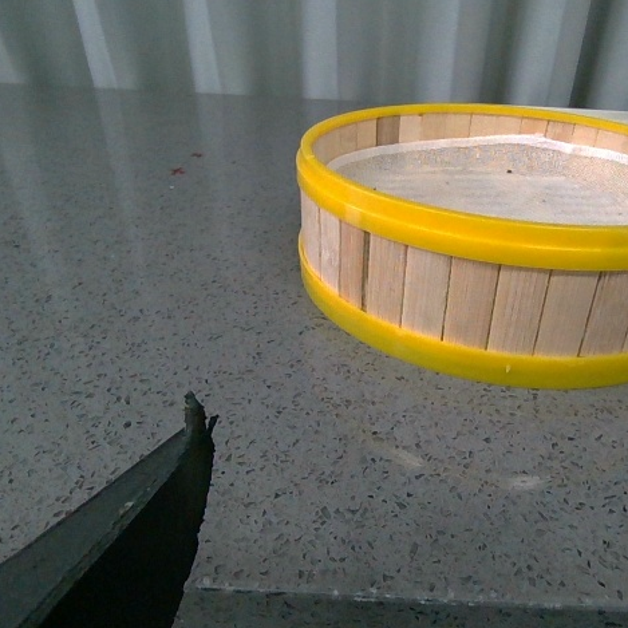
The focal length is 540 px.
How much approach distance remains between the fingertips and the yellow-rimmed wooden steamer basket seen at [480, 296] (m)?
0.099 meters
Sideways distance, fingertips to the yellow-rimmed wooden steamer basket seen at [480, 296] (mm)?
right: 27 millimeters
